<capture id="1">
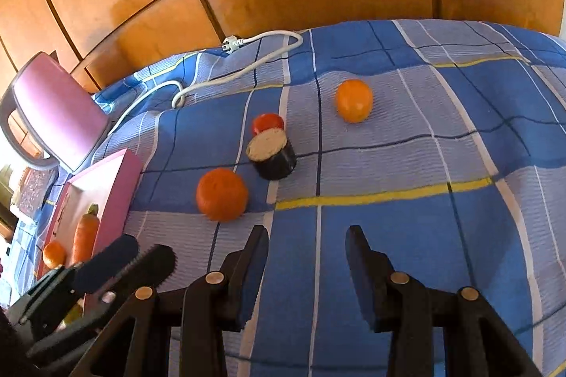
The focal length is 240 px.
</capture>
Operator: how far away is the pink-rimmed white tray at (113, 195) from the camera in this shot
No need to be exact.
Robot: About 18 cm from the camera.
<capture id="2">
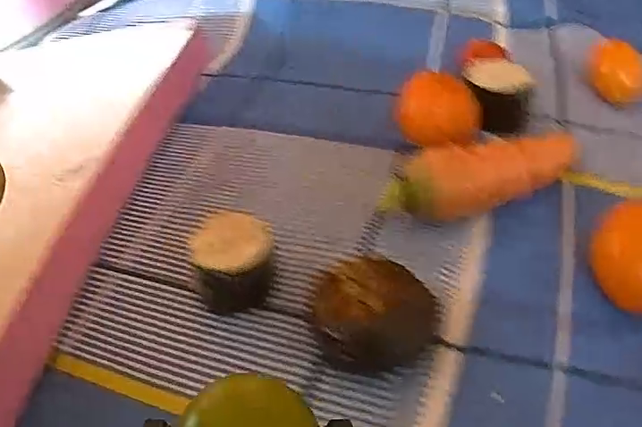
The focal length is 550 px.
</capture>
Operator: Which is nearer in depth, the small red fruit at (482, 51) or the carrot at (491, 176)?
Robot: That's the carrot.
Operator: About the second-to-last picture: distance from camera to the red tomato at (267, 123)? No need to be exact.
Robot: Maybe 20 cm.
